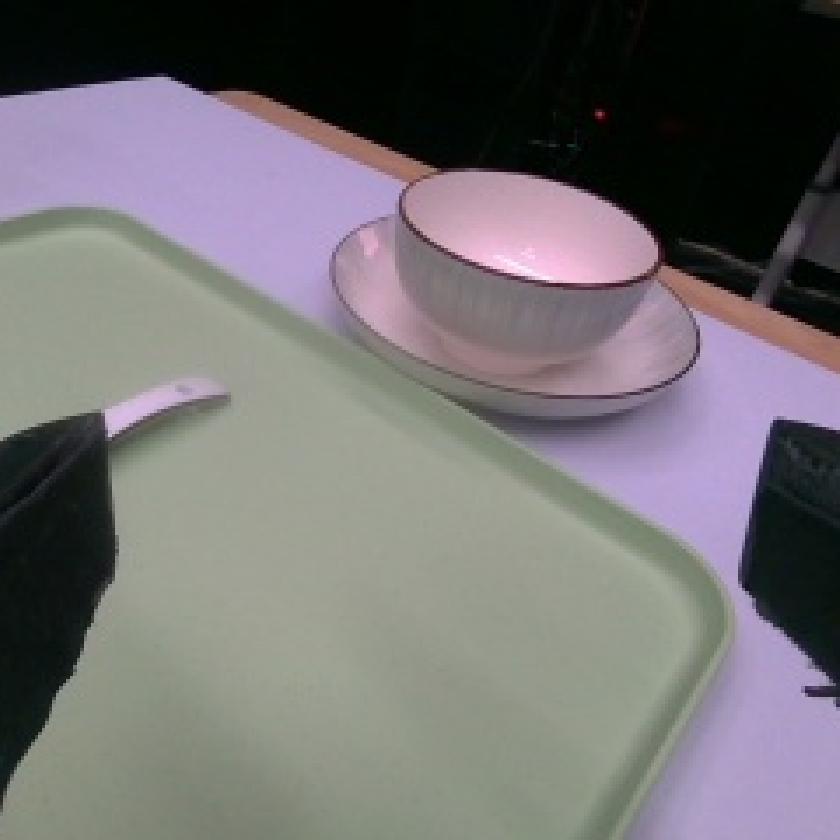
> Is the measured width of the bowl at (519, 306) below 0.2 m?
Yes
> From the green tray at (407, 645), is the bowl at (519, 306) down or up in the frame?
up
